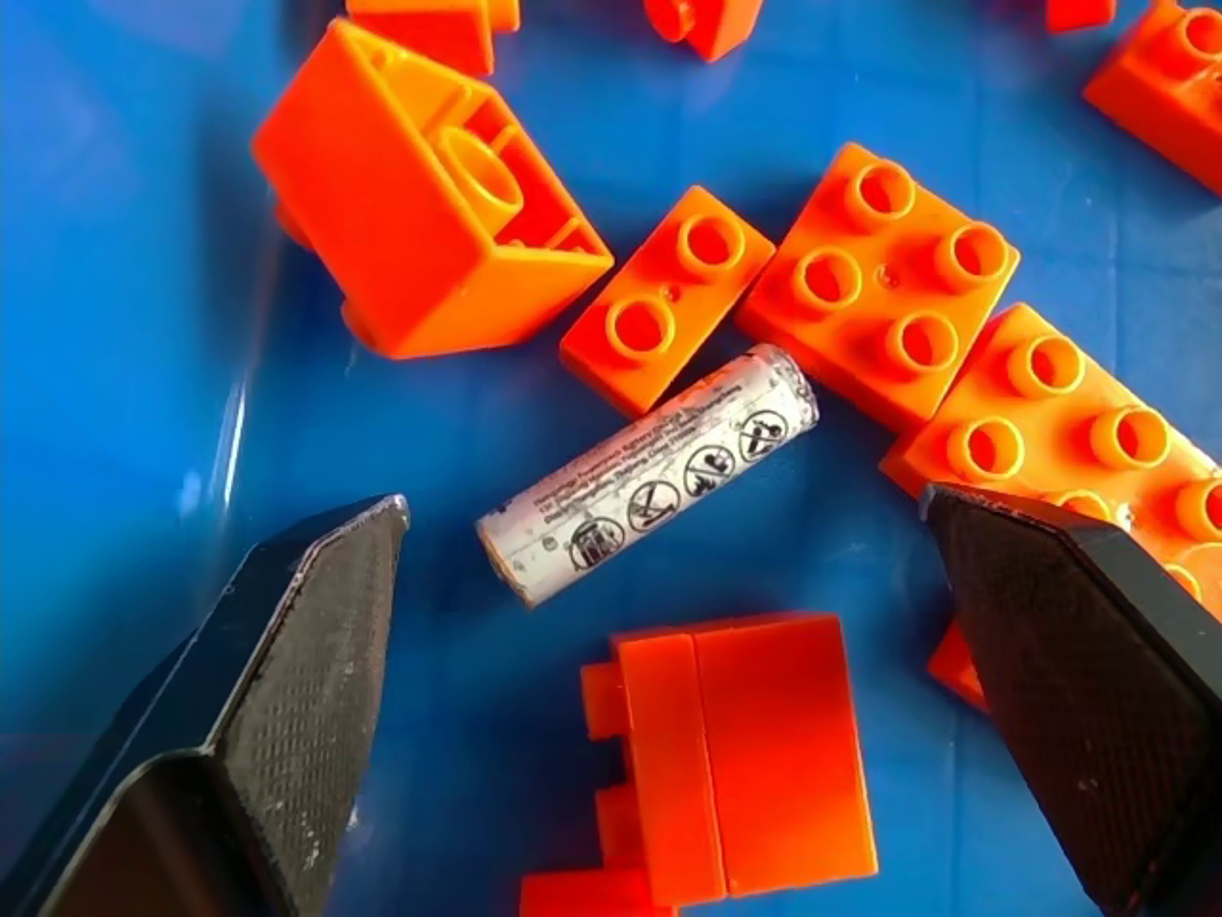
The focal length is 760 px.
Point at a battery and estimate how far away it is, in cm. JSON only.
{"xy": [650, 476], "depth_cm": 10.2}
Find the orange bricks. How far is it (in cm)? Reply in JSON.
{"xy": [424, 184], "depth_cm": 8.6}
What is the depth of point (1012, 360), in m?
0.111
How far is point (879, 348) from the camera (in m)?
0.108
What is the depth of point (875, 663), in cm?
11.3
